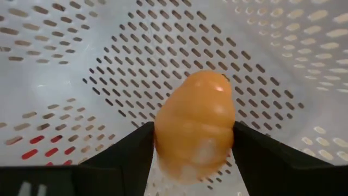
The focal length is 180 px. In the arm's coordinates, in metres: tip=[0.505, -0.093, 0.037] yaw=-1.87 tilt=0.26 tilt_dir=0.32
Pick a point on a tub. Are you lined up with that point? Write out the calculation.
Tub: pixel (109, 54)
Where the gripper would land: (194, 128)
Error right in the image: about -0.070 m
Error up in the image: about 0.047 m
Image right, in the arm's axes = (cos(yaw), sin(yaw)) = (cos(-1.87), sin(-1.87)) = (-0.295, -0.956)
Image up, in the arm's axes = (-sin(yaw), cos(yaw)) = (0.956, -0.295)
Move = error right * image right + error up * image up = -0.070 * (-0.295, -0.956) + 0.047 * (0.956, -0.295) = (0.066, 0.053) m
New position = tip + move = (0.505, -0.093) + (0.066, 0.053) = (0.571, -0.040) m
Length of the move = sqrt(0.066^2 + 0.053^2) = 0.085 m
Lined up (within 0.02 m)? 0.085 >= 0.02, so no
